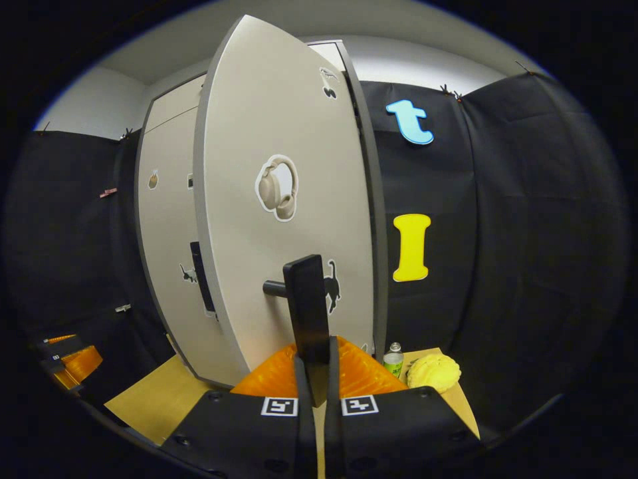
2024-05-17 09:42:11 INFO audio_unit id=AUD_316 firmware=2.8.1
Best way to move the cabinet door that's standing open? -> Grip its black handle and swing it gently.
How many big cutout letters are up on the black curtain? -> There are two big letters on the curtain.
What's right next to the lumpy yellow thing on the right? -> A small bottle with a green label.
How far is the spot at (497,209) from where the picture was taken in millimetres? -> Roughly 649 mm.
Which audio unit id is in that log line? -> The audio unit id is AUD_316.
